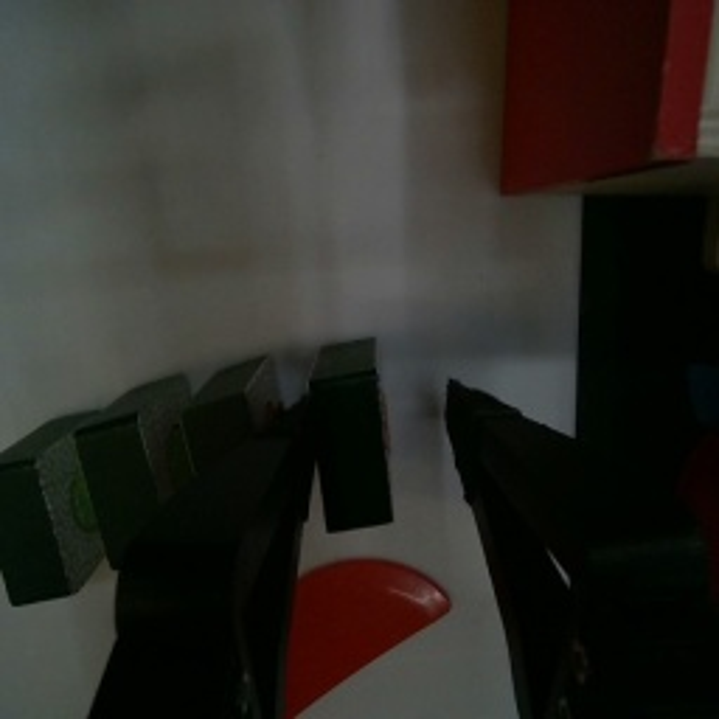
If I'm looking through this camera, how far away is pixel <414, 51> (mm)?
147 mm from the camera.
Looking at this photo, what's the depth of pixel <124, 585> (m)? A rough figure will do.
Around 0.07 m.
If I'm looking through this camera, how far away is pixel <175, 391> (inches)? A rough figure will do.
Estimated at 6 in.
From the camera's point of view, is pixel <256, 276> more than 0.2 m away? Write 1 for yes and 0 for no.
0
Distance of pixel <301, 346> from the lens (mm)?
I'd estimate 164 mm.
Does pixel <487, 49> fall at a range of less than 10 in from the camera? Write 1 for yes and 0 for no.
1
